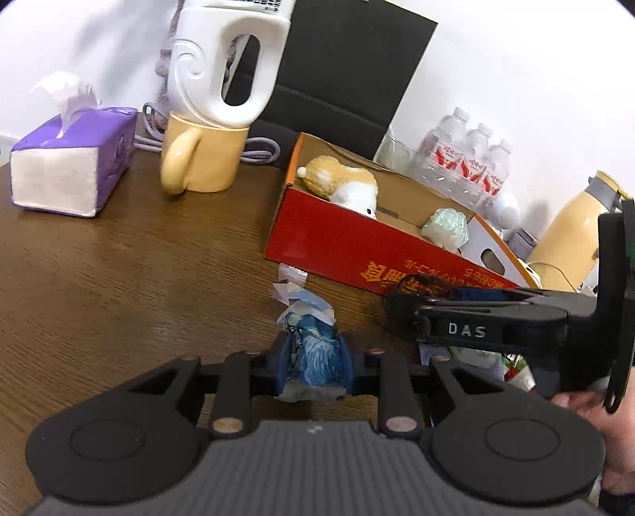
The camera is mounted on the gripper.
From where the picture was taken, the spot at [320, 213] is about 224 millimeters away.
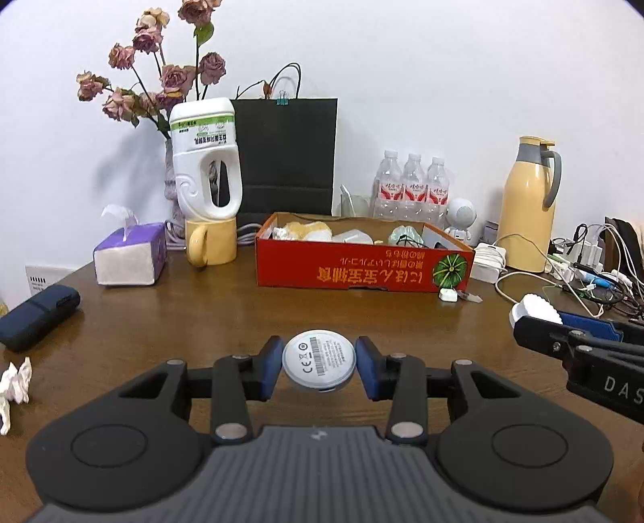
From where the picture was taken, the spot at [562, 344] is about 118 millimeters away.
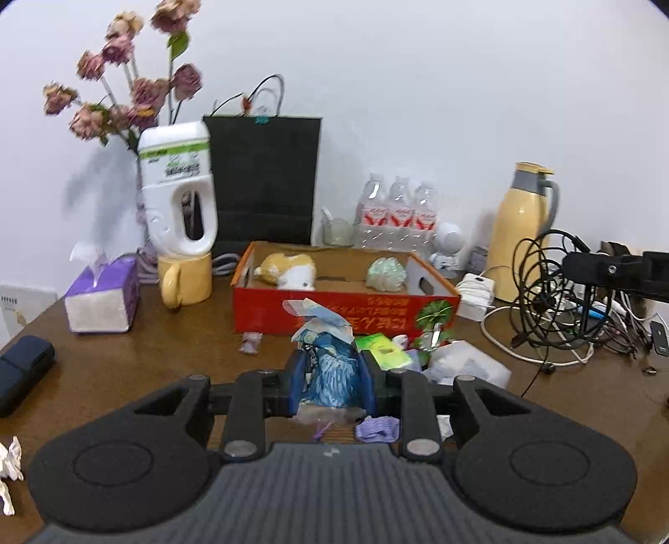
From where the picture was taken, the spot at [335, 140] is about 673 millimeters away.
